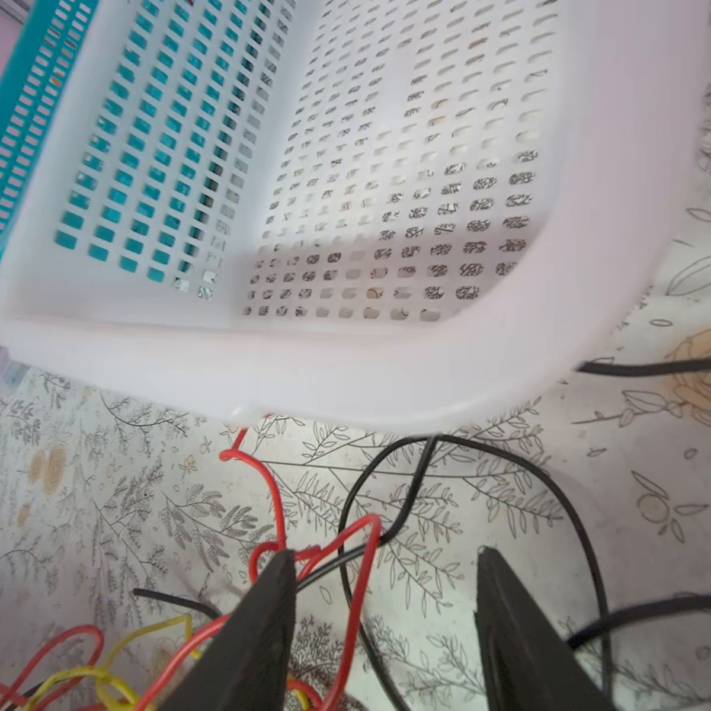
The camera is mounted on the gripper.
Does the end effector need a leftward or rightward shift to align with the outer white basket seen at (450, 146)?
Right
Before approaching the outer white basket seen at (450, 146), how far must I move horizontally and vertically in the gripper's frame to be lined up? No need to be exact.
3cm to the right; 8cm up
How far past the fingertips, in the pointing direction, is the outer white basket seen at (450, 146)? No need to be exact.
Approximately 15cm
